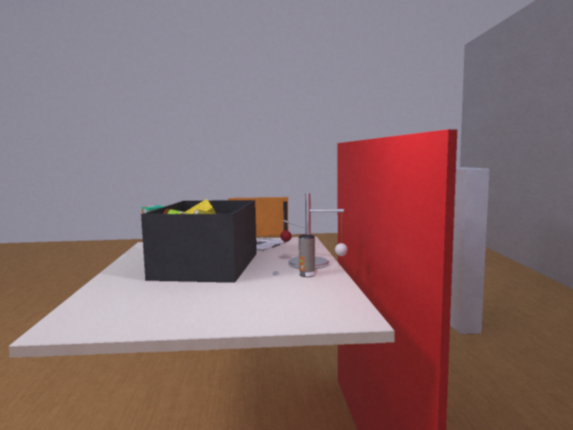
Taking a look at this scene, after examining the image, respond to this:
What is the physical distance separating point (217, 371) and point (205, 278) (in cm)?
114.1

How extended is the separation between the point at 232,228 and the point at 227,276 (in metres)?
0.157

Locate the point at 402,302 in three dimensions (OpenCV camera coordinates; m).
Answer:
(0.326, 0.246, 1.230)

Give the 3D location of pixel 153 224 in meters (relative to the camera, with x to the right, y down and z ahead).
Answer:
(-0.426, 0.032, 1.360)

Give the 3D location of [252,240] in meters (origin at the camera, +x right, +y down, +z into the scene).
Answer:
(-0.131, 0.098, 1.664)

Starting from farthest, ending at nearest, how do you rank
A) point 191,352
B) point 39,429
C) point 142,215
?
point 191,352 > point 39,429 > point 142,215

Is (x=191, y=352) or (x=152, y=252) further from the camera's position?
(x=191, y=352)

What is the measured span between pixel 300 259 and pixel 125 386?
1.352m

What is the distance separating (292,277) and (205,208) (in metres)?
0.455

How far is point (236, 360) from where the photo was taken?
95.63 inches

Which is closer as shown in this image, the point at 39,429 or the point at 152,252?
the point at 152,252

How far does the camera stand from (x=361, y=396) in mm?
1740

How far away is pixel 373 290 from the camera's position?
4.971 ft

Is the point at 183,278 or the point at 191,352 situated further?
the point at 191,352

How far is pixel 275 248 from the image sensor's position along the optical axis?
72.55 inches

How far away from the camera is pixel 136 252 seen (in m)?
1.797

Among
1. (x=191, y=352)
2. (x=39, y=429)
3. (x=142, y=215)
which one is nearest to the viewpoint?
(x=142, y=215)

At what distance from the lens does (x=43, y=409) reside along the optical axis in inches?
77.16

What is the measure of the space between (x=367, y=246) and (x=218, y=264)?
55.4cm

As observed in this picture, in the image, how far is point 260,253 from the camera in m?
1.752

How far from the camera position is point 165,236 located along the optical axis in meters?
1.361

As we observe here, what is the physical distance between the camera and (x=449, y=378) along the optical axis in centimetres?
223.5

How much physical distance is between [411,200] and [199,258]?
2.179 ft
